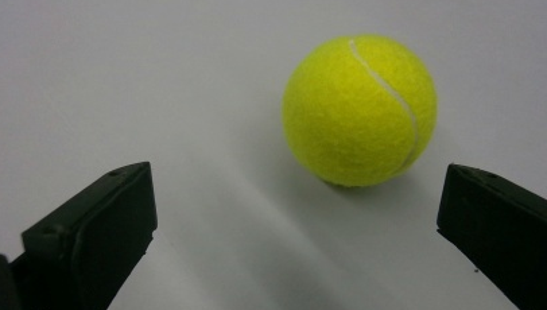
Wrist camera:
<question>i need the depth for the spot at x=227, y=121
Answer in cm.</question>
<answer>17.0 cm</answer>
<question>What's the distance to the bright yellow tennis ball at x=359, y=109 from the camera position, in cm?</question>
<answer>10.2 cm</answer>
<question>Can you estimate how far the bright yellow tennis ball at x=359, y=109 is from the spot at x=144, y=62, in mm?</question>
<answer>149 mm</answer>
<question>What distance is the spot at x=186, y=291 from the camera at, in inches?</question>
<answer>5.3 in</answer>
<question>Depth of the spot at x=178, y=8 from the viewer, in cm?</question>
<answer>20.8 cm</answer>
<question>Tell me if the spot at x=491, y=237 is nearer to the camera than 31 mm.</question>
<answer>no</answer>
